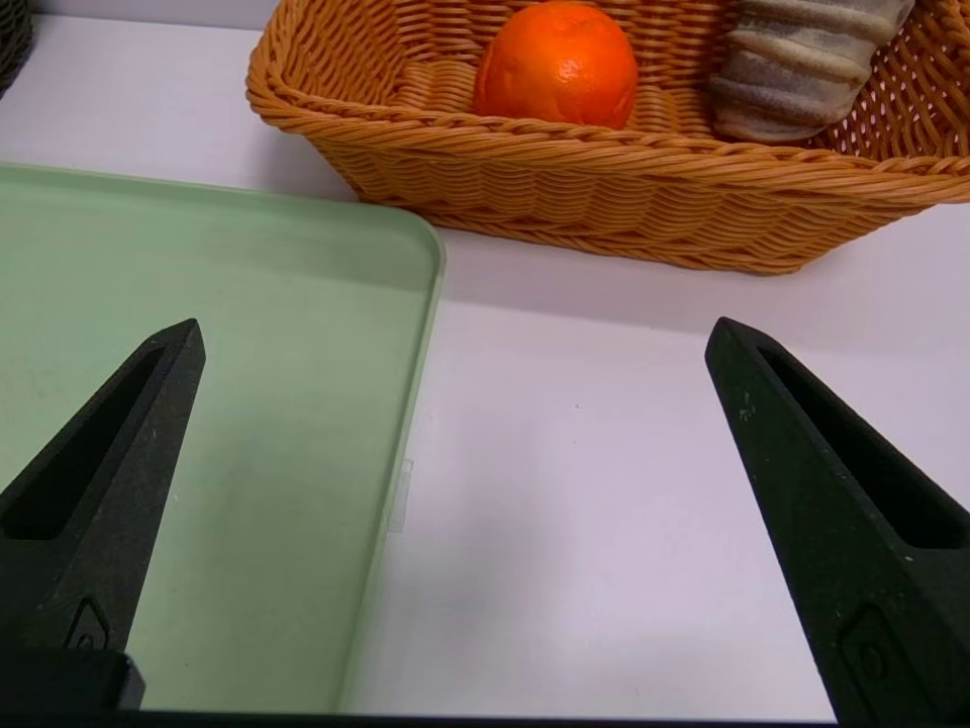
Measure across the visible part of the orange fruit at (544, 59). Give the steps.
Physical span ≈ 6.7 cm
Endpoints: (486, 53), (637, 69)
Span in pixels = √((637 − 486)² + (69 − 53)²) = 152 px
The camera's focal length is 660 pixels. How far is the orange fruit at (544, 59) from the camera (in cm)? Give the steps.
Depth = focal length × physical span ÷ span in pixels = 660 × 6.7 ÷ 152 = 29.1 cm
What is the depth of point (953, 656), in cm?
6.2
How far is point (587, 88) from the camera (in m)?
0.279
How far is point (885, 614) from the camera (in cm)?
7.1
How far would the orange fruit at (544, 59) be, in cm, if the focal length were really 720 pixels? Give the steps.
Depth = focal length × physical span ÷ span in pixels = 720 × 6.7 ÷ 152 = 31.7 cm
